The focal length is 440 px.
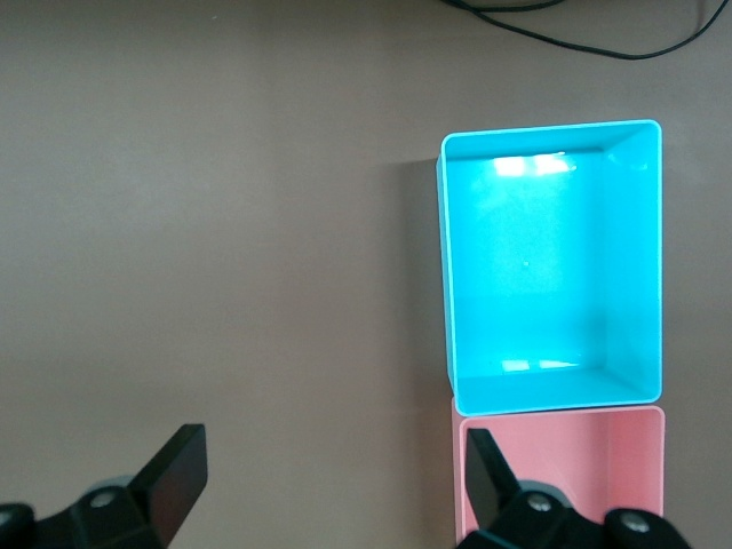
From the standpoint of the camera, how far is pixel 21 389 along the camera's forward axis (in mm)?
617

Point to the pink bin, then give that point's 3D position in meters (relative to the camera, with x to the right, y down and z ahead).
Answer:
(595, 423), at (0.318, 0.207, 0.617)

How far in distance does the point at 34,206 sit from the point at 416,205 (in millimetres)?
514

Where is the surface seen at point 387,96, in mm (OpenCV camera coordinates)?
(24, -234, 575)

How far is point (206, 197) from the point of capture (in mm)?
589

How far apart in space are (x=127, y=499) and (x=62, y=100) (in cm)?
65.0

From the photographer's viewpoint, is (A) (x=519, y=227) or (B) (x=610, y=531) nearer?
(B) (x=610, y=531)

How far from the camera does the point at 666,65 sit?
0.570 meters

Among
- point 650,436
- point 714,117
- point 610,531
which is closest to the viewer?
point 610,531

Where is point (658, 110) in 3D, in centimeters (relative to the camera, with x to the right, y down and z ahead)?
(38.0, -21.8, 57.6)

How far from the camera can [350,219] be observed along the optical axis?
0.592 metres

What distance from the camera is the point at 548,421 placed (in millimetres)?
617

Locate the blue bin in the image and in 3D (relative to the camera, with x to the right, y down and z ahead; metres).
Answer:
(448, 275), at (0.091, -0.001, 0.505)

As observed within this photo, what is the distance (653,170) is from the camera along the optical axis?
0.494 m

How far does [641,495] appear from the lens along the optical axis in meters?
0.560

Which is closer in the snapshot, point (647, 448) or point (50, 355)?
point (647, 448)

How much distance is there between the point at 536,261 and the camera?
0.598m

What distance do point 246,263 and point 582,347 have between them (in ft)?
1.559

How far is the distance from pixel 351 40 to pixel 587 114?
0.323 meters
